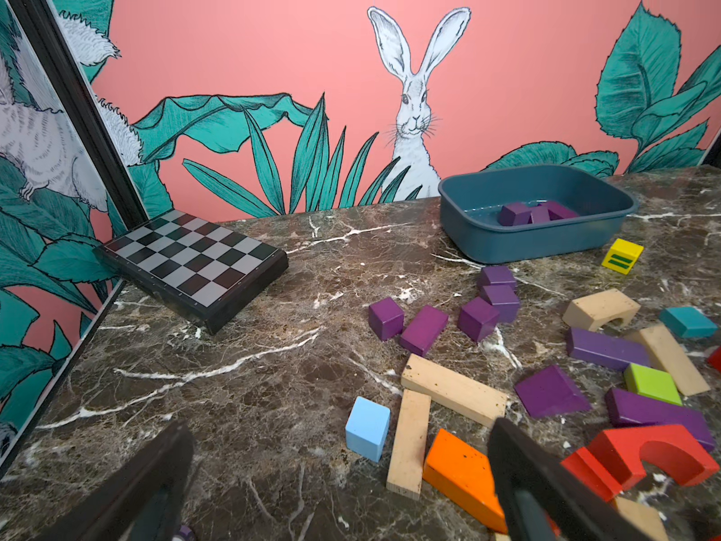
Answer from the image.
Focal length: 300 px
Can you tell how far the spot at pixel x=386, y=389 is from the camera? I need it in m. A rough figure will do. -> 0.30
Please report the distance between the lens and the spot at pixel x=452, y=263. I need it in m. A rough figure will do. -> 0.45
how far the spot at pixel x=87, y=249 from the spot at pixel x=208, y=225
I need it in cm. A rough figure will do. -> 18
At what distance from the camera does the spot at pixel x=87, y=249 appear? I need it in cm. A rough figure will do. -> 43
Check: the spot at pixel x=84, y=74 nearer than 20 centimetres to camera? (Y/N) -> N
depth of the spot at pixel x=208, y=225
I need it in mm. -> 482
